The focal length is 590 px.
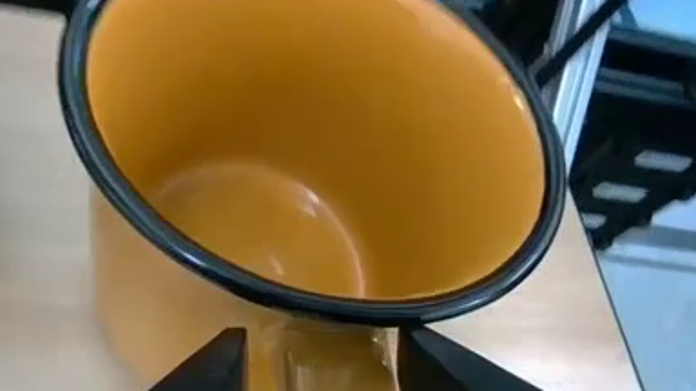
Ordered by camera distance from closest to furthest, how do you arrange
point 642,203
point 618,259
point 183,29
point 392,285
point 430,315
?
point 430,315
point 183,29
point 392,285
point 642,203
point 618,259

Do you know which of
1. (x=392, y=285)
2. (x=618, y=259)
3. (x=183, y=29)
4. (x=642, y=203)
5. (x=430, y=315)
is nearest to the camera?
(x=430, y=315)

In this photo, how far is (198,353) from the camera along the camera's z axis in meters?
0.087

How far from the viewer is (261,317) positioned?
10.3 cm

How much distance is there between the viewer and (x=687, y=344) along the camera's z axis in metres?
1.546

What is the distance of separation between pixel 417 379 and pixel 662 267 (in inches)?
70.59

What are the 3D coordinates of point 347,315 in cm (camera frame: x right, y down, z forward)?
(0.0, 2.0, 9.5)

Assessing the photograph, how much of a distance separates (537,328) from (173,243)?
191mm

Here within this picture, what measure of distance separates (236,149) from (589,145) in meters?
0.339

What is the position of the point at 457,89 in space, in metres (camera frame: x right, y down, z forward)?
(0.026, -0.025, 0.149)

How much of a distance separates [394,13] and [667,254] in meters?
1.799

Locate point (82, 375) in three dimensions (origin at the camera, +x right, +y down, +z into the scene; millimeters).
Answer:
(-80, 54, 164)

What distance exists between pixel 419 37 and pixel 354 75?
19 millimetres

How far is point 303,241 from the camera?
0.562 feet

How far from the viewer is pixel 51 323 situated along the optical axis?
0.553 feet

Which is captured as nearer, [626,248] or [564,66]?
[564,66]

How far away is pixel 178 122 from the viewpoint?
153 mm

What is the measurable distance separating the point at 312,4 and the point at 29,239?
11.7 cm

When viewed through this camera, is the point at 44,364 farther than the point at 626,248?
No

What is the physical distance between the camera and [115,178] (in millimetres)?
90

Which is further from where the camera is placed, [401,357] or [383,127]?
[383,127]

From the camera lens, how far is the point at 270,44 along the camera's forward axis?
152 millimetres

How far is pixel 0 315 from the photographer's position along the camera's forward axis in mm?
163
